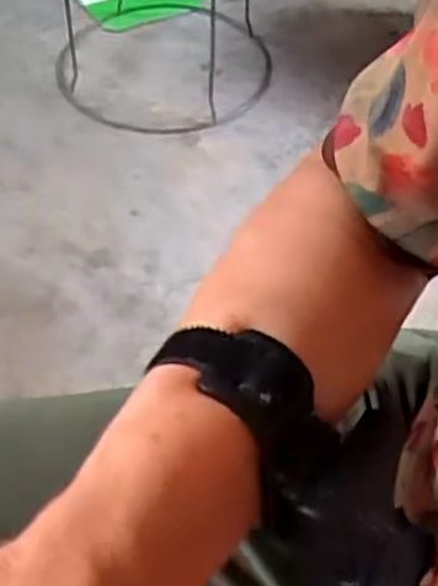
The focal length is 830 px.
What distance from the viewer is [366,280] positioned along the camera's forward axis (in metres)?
0.348

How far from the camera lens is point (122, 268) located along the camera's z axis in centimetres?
108.9

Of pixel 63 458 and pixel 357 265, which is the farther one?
pixel 63 458

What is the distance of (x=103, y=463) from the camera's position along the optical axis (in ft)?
0.881

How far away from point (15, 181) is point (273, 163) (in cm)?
37.5

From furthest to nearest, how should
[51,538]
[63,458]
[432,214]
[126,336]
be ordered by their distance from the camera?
[126,336], [63,458], [432,214], [51,538]

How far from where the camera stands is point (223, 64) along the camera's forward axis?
1.369m

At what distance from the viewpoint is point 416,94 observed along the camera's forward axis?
11.82 inches

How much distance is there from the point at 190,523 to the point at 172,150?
1.000 metres

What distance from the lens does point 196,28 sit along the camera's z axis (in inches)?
56.95

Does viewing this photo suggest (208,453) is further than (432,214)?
No

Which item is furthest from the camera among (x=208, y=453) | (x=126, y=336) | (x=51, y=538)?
(x=126, y=336)

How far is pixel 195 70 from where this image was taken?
1.361 metres

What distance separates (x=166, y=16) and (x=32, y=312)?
685 millimetres

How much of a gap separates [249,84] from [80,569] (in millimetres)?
1215

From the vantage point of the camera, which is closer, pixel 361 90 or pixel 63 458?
pixel 361 90

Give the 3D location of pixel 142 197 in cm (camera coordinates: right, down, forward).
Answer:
(-10.8, -13.5, 116.5)

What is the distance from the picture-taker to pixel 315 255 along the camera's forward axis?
331 mm

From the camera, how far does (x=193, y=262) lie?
109.7 centimetres

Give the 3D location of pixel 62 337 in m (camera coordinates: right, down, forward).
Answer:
(-0.184, 0.050, 1.001)

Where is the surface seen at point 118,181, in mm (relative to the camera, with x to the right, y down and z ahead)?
(-143, -160, 1181)

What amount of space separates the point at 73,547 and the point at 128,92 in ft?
3.757

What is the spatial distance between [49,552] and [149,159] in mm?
1006
